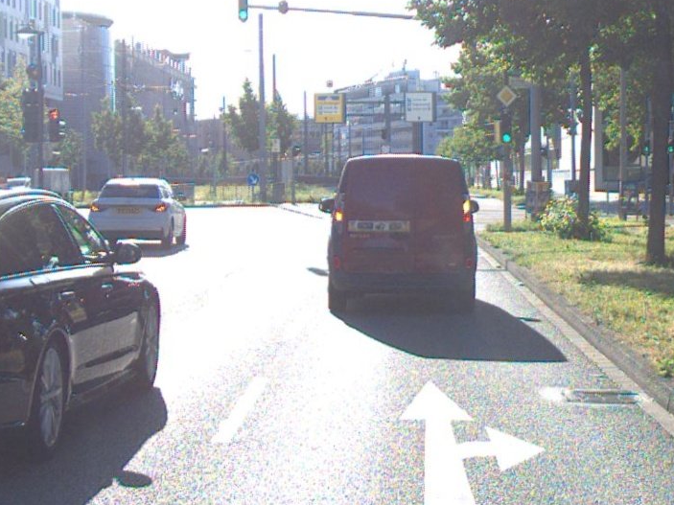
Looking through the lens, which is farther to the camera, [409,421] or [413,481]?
[409,421]

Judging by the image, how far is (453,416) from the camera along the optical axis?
10792 mm

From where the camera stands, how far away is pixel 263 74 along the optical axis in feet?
255

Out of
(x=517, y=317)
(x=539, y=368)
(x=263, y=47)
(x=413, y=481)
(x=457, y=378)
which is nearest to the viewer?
(x=413, y=481)

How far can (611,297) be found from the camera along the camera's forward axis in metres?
18.6

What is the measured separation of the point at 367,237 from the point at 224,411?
21.7 feet

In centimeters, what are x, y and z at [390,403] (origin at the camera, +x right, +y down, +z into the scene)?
(40, 106, 1143)

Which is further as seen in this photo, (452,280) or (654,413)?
(452,280)

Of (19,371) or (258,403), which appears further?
(258,403)

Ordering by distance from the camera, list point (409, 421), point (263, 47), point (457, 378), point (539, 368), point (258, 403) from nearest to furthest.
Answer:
point (409, 421) < point (258, 403) < point (457, 378) < point (539, 368) < point (263, 47)

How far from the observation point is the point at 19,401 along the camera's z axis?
26.5ft

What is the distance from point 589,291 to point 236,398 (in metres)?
8.91

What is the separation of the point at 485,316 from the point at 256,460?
31.8 ft

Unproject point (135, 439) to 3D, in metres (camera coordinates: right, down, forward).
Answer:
(-1.24, 1.10, 9.83)

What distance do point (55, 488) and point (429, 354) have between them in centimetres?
672

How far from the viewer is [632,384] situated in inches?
499

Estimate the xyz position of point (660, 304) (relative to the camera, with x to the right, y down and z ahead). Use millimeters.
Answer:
(3631, 557, 17205)

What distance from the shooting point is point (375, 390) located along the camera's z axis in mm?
12058

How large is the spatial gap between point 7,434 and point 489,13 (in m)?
25.1

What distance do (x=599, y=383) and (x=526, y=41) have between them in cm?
2402

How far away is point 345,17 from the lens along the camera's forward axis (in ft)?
133

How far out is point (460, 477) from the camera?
27.7 feet

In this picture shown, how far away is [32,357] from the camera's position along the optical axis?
27.2ft
